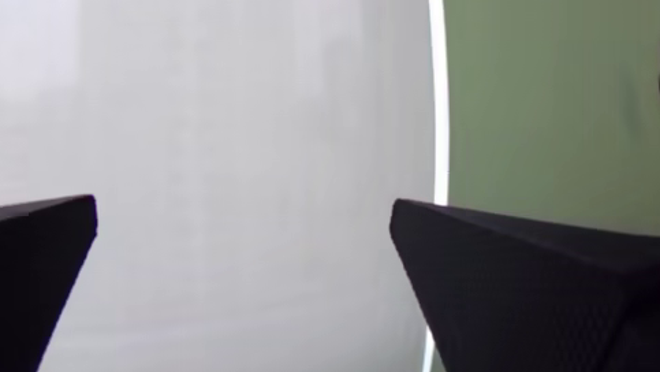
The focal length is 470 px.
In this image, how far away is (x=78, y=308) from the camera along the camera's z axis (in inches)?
19.77

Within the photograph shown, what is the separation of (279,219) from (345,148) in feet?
0.423

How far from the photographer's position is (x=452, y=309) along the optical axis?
9.4 cm

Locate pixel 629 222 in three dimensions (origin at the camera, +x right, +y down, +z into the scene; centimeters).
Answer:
(80.1, 13.8, 107.1)

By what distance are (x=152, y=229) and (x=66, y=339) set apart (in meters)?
0.189

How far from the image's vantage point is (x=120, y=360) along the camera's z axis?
536 mm

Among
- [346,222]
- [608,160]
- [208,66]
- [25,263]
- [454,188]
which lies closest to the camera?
[25,263]

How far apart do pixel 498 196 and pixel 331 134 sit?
0.349m

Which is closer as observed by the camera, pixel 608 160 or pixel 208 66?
pixel 208 66

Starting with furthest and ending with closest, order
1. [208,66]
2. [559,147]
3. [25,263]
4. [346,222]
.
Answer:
[559,147], [346,222], [208,66], [25,263]

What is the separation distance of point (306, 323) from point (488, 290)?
1.957 feet

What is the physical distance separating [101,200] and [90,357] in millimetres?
213

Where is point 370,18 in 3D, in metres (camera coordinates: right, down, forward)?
(0.061, -0.229, 0.623)

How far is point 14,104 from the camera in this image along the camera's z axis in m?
0.436

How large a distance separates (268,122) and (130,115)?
6.69 inches

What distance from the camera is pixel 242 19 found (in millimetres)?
541

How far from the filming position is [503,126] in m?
0.771

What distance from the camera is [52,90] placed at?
1.489 ft

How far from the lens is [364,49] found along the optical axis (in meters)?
0.625

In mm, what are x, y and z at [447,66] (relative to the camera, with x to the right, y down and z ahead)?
(185, -176, 693)

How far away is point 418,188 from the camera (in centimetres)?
70.3

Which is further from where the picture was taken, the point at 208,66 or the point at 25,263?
the point at 208,66

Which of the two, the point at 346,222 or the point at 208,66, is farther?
the point at 346,222
